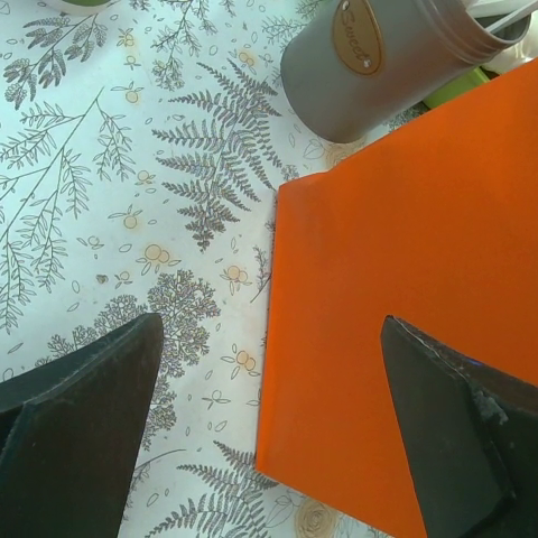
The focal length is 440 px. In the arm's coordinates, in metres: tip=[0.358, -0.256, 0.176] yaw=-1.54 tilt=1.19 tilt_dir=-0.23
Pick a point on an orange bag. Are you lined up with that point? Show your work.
Orange bag: at (484, 224)
Where the gripper would land if lowered straight down: (142, 349)
Offset right in the image ≈ 0.099 m
Offset up in the image ≈ 0.050 m
Image right, in the arm's axes = (cos(yaw), sin(yaw)) = (cos(-1.54), sin(-1.54)) = (0.031, -1.000)
Image up, in the arm's axes = (-sin(yaw), cos(yaw)) = (1.000, 0.031)
Move = offset right * image right + offset up * image up = 0.099 * (0.031, -1.000) + 0.050 * (1.000, 0.031) = (0.053, -0.097) m
Target = tip + move = (0.358, -0.256) + (0.053, -0.097) = (0.411, -0.353) m
Distance to move = sqrt(0.053^2 + (-0.097)^2) = 0.111 m
Lined up (within 0.02 m)? 0.111 >= 0.02, so no
